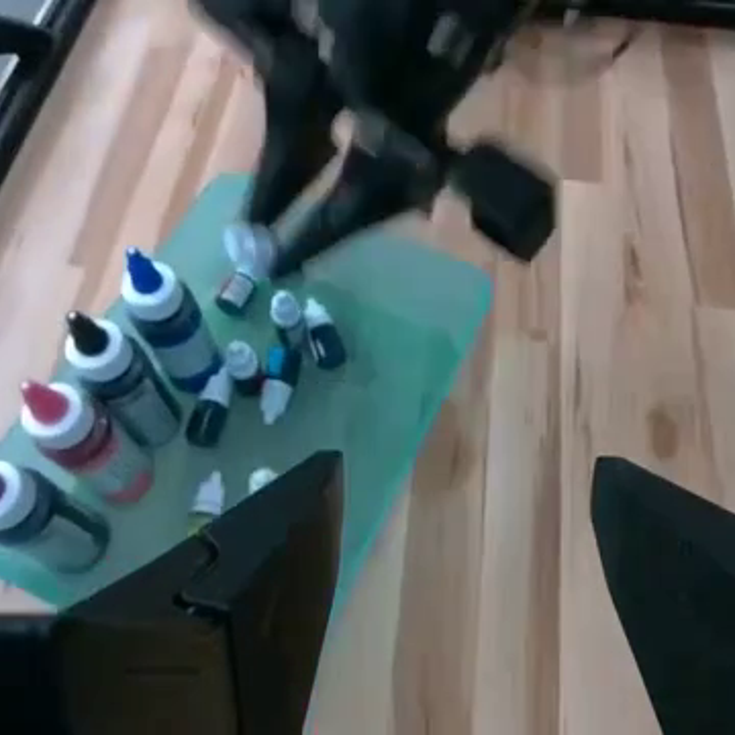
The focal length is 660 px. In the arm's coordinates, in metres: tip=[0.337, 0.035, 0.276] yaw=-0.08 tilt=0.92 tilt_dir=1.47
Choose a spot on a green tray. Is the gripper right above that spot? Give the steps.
Green tray: pixel (405, 297)
Going straight down, the gripper lands at: (430, 698)
Gap right in the picture ≈ -0.017 m
Gap up in the picture ≈ 0.245 m
Picture right, in the arm's axes = (cos(yaw), sin(yaw)) = (cos(-0.08), sin(-0.08)) = (0.997, -0.080)
Picture up, in the arm's axes = (-sin(yaw), cos(yaw)) = (0.080, 0.997)
Move = gap right * picture right + gap up * picture up = -0.017 * (0.997, -0.080) + 0.245 * (0.080, 0.997) = (0.003, 0.246) m
Target = tip + move = (0.337, 0.035) + (0.003, 0.246) = (0.340, 0.281) m
Distance to move = sqrt(0.003^2 + 0.246^2) = 0.246 m
Lined up (within 0.02 m)? 0.246 >= 0.02, so no
